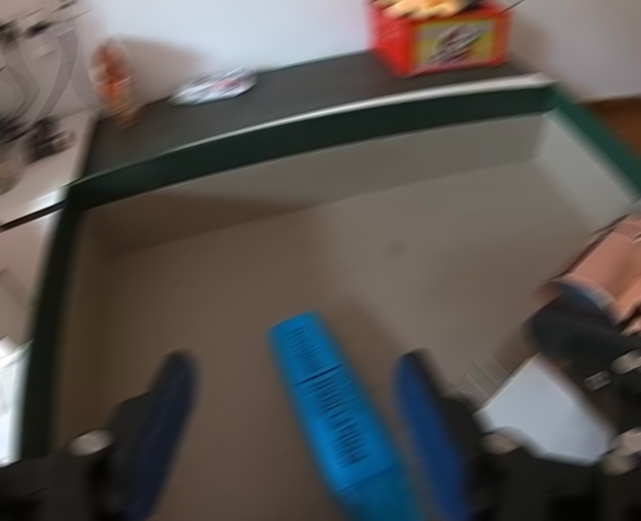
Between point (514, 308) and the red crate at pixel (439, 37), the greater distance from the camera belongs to the red crate at pixel (439, 37).
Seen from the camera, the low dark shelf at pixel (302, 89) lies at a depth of 37.6 inches.
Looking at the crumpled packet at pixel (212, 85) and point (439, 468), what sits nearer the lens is point (439, 468).
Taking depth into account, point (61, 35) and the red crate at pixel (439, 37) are 37.0 inches apart.
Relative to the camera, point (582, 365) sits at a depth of 4.3 inches.
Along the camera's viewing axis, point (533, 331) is 5.2 inches out.
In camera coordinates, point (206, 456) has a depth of 5.8 inches.
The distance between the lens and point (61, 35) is 30.9 inches.
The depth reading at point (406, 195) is 9.1 inches.
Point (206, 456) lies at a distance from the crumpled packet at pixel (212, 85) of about 39.3 inches.
